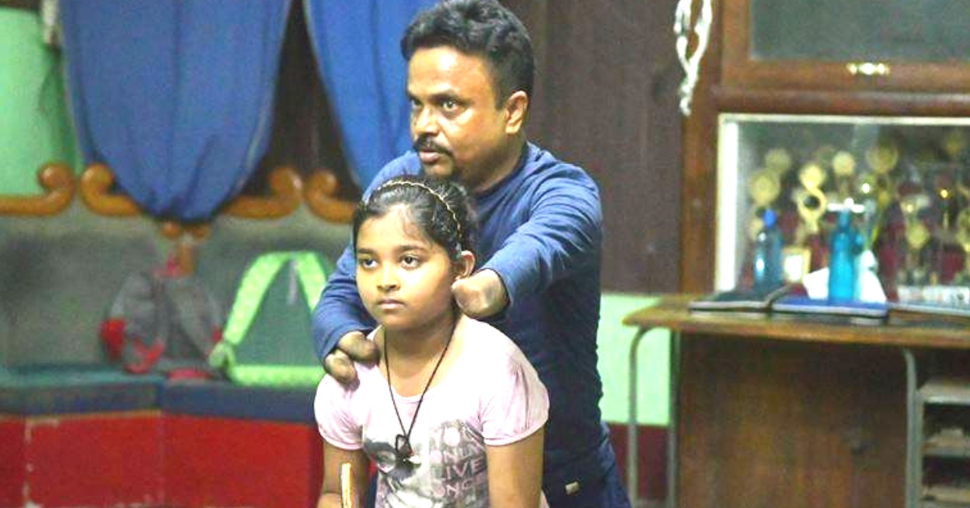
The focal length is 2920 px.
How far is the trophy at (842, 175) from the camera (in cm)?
905.8
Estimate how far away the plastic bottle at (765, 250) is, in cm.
909.2
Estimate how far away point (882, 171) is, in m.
8.963
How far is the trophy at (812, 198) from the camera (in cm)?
909.2
